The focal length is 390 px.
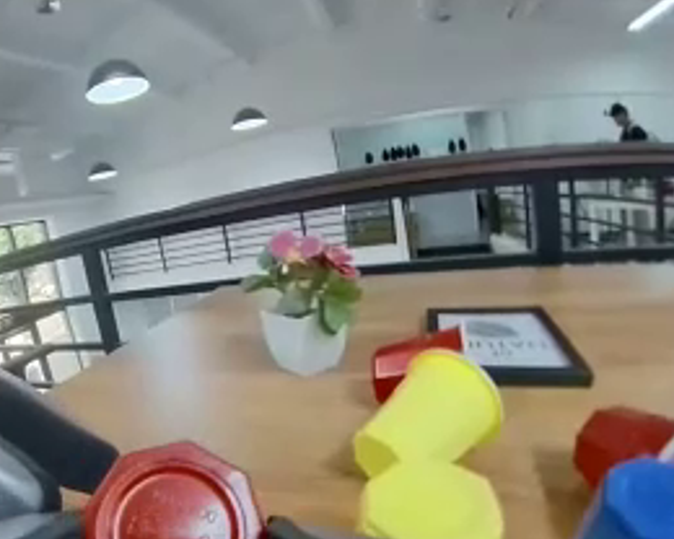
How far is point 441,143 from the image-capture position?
21.056 feet

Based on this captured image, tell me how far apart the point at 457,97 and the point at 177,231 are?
563.1 cm

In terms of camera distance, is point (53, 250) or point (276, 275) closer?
point (276, 275)

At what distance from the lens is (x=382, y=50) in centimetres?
531.7

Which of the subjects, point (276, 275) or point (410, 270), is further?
point (410, 270)

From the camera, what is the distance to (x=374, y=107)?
5801mm

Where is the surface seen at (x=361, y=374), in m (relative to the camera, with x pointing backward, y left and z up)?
(-0.409, -0.028, -0.106)

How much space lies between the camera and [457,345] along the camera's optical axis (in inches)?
11.98

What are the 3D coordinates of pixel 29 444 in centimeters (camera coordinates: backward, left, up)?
(-12.3, 12.9, -7.7)

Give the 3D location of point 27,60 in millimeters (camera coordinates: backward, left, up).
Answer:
(-3013, 2919, 2364)

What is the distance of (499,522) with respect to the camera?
12.2 centimetres

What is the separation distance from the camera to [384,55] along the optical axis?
5370 mm

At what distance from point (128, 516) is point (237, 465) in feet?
0.63

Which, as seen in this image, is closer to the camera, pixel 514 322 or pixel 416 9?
pixel 514 322

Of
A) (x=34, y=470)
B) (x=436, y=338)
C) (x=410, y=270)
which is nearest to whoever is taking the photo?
(x=34, y=470)

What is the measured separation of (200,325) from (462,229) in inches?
232.76

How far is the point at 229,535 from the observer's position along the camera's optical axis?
3.57 inches

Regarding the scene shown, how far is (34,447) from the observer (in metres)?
0.12

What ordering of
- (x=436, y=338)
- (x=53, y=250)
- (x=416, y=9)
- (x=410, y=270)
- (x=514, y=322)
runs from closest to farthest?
(x=436, y=338), (x=514, y=322), (x=410, y=270), (x=53, y=250), (x=416, y=9)

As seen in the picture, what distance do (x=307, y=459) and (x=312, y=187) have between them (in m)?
0.76

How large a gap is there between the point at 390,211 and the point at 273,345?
18.162 feet

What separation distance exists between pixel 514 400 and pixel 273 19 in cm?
524.5

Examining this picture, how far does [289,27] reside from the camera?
4.75 metres
